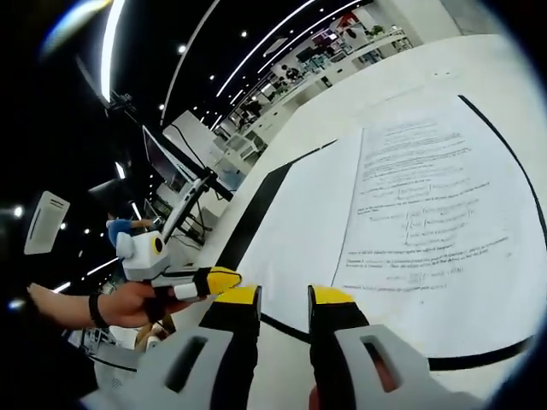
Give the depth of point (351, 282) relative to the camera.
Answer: Looks like 5 inches.
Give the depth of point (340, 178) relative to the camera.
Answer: Looks like 9 inches.
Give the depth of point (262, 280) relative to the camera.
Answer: Looks like 8 inches.
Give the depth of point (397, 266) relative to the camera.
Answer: Looks like 4 inches.
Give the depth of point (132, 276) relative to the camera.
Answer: Looks like 7 inches.
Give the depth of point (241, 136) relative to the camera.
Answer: Looks like 119 inches.
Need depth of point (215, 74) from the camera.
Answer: I'd estimate 147 inches.
